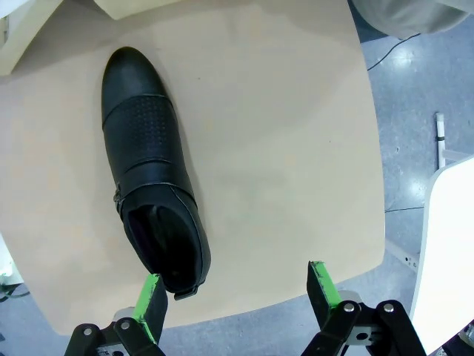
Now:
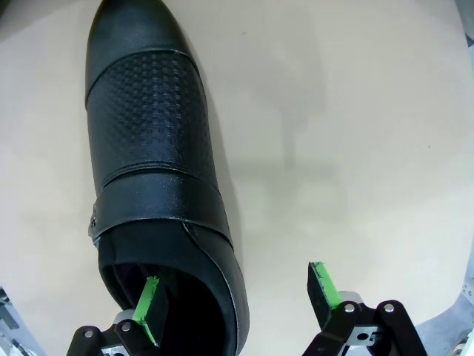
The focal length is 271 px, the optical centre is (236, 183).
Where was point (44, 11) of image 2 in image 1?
[60, 57]
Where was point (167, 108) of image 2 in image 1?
[158, 129]
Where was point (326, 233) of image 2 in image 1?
[260, 204]
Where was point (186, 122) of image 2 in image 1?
[168, 136]
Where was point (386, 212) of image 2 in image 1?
[303, 188]
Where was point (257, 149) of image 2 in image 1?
[210, 151]
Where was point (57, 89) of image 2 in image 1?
[76, 115]
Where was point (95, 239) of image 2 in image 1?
[120, 200]
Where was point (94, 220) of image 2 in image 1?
[118, 192]
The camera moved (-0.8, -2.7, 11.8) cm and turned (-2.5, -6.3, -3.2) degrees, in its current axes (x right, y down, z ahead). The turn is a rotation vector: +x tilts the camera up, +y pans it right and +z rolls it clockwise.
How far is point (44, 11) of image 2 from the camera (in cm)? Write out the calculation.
Same point in image 1: (60, 57)
Lens distortion: too large to triangulate
Depth by eye: about 16.5 cm
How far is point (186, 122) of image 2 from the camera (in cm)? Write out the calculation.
Same point in image 1: (168, 136)
Lens distortion: small
With the camera's turn undone = (168, 136) rotated by (2.5, 6.3, 3.2) degrees = (201, 122)
Disparity in x = 201 - 186 = 15 px
Pixels from centre = 201 - 236 = -35 px
Depth = (focal length * move right - pixels from centre * move ahead) / disparity = (271 * (-0.8) - (-35) * 11.8) / 15 = (-216.8 - (-413)) / 15 = 196.2 / 15 = 13.1 cm
